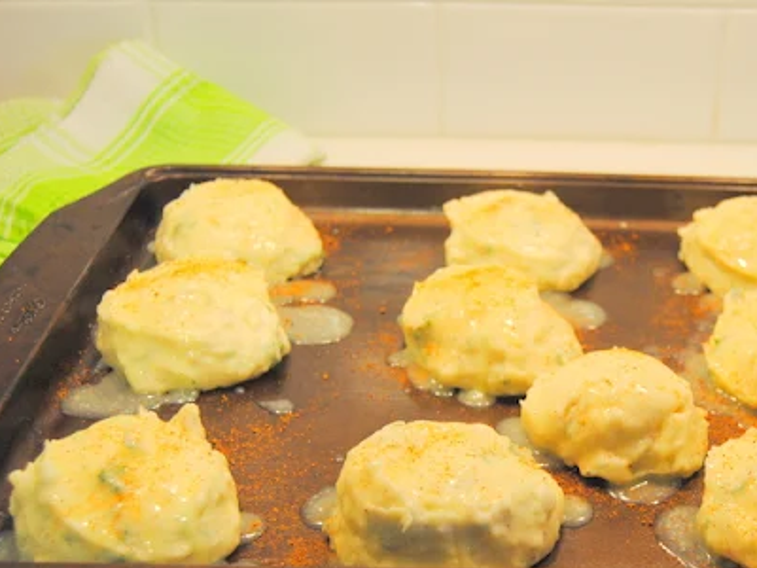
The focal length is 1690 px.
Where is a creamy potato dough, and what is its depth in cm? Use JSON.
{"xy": [443, 500], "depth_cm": 56.7}
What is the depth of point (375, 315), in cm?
69.0
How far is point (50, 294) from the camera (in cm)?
66.1
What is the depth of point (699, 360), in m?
0.67
